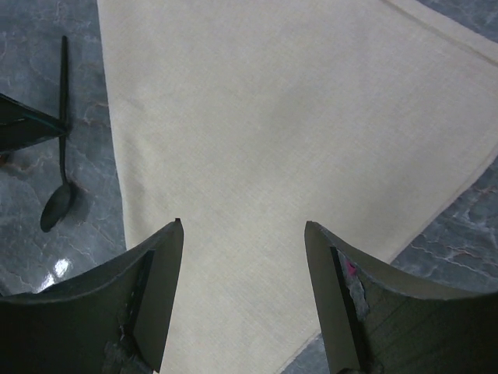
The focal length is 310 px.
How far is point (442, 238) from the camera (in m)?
0.22
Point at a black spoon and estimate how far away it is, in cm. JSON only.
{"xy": [59, 202], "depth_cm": 33.1}
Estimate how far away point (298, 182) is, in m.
0.25
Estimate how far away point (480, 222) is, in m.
0.21
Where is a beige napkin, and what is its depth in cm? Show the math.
Location: (267, 116)
Edge pixels: (120, 186), (467, 186)
Span in the image = 467 − 120 = 347 px
True span ≈ 29.8 cm
Depth = focal length × true span / span in the image = 310 × 29.8 / 347 = 26.6 cm
